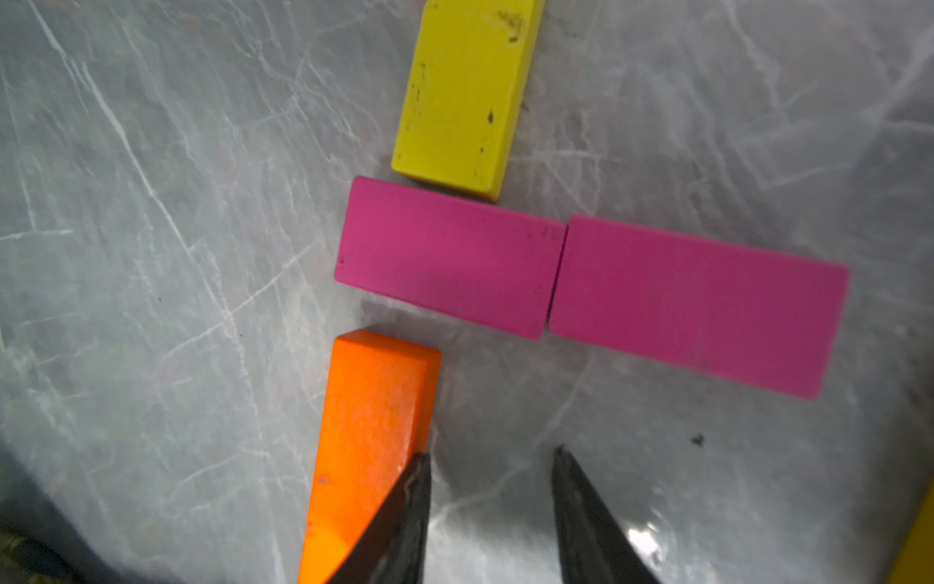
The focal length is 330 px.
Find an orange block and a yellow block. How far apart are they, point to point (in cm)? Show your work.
Orange block: pixel (384, 370), depth: about 9.0 cm
Yellow block: pixel (475, 47), depth: about 8.3 cm
Difference in the image plane: about 8.2 cm
Depth difference = 9.0 - 8.3 = 0.7 cm
Distance = sqrt(difference in the image plane^2 + depth difference^2) = sqrt(8.2^2 + 0.7^2) = 8.2 cm
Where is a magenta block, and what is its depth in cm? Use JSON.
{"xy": [731, 311], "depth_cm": 7.3}
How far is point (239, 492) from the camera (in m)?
0.117
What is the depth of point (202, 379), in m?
0.118
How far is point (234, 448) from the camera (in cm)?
11.7
